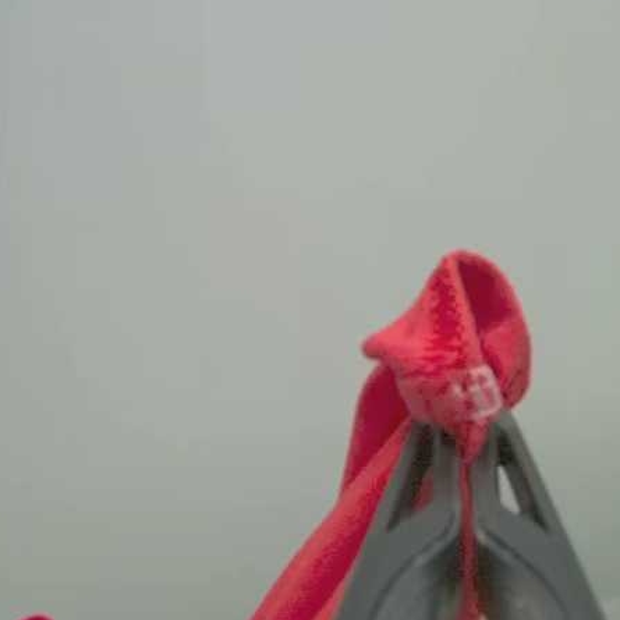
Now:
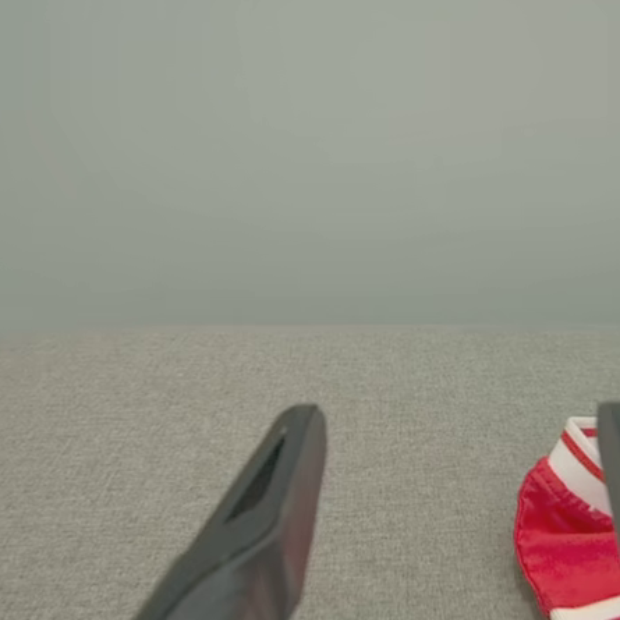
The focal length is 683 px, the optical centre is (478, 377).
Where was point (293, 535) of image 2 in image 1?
moved
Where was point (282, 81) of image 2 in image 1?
[259, 387]
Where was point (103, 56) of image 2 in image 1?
[83, 393]
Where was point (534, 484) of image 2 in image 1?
out of view
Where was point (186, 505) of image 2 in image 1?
out of view
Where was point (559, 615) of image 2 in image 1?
out of view
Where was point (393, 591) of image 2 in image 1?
out of view
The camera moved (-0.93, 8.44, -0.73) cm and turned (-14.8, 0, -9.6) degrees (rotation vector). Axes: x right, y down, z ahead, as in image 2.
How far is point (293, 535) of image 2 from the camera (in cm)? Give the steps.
In image 1: it moved, so can't triangulate
Estimated depth ≈ 8.4 cm
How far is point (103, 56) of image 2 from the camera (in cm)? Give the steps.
In image 1: (83, 393)
Lens distortion: too large to triangulate
Estimated depth ≈ 58.5 cm
